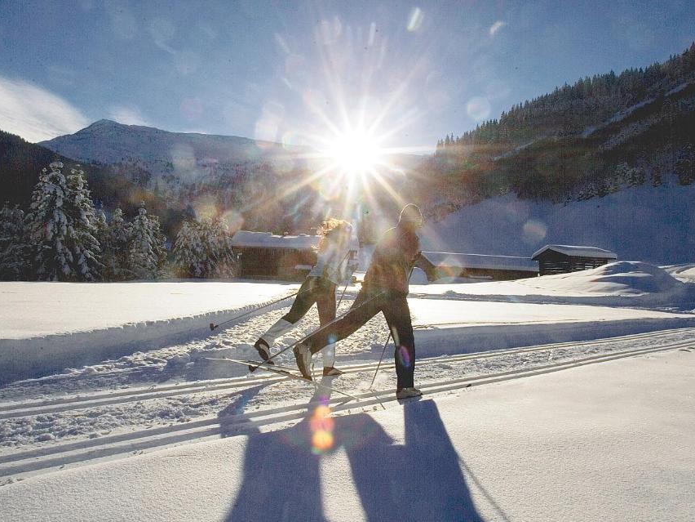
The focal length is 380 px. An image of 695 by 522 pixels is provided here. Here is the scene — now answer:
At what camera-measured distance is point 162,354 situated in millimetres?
4825

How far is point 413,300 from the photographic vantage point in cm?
1531

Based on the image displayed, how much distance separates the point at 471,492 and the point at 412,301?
12.7m

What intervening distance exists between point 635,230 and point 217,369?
7480 cm

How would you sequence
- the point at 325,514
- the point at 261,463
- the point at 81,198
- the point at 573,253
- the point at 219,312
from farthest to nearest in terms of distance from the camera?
the point at 573,253
the point at 81,198
the point at 219,312
the point at 261,463
the point at 325,514

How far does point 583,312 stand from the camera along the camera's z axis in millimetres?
11667

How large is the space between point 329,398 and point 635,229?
7500 centimetres

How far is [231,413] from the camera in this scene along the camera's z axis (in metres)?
3.03

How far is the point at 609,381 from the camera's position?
4.05 m

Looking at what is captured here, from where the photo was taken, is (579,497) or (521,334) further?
(521,334)

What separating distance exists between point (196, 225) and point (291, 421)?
37106mm

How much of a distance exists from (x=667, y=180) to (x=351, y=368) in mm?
90870

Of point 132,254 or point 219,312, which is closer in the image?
point 219,312

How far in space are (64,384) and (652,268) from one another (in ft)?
84.9

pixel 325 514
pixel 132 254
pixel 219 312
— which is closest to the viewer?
pixel 325 514

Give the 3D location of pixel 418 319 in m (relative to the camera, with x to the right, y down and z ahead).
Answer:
(1.56, 1.31, 8.49)

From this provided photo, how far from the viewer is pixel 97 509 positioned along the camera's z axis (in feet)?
5.37

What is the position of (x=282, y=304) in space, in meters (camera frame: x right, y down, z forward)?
(-1.84, 1.22, 10.58)

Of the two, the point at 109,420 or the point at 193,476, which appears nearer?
the point at 193,476

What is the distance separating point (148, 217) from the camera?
3453 centimetres

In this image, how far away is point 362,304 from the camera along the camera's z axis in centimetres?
385

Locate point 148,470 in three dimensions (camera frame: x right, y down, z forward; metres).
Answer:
(-1.06, 1.11, 1.97)

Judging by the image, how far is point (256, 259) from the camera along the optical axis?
124 ft
